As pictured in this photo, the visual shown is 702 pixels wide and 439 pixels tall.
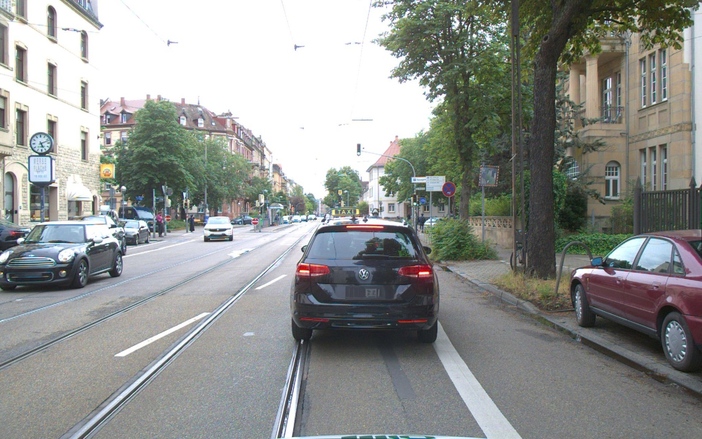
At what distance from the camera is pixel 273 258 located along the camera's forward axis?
21.3 meters

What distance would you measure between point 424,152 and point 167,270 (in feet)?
149

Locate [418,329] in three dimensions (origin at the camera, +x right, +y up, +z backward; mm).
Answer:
(658, -1144, -6269)

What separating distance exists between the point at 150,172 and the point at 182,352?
5824 cm

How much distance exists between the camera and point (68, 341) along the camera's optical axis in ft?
24.0

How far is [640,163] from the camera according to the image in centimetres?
2773

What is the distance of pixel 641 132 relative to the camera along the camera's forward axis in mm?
27562

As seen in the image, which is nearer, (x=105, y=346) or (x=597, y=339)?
(x=105, y=346)

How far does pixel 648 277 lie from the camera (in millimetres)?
7123

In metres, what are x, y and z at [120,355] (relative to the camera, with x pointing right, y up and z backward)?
(-2.59, -1.46, -6.48)

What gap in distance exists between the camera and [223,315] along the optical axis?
29.6ft

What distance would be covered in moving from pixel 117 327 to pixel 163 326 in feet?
2.05

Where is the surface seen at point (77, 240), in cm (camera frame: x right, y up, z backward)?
(-652, -55, -1377)

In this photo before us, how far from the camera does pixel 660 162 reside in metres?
26.0

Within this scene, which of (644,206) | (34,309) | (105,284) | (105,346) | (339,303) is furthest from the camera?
(644,206)

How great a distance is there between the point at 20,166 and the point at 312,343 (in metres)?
33.1

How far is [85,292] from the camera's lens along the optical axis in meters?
12.2

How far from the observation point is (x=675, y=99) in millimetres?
24761

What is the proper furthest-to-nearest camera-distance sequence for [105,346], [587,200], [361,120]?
[361,120] > [587,200] > [105,346]

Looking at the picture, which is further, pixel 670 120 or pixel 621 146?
pixel 621 146

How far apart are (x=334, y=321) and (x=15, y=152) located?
32906mm

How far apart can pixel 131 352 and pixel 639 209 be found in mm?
14456

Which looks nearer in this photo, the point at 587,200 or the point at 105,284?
the point at 105,284
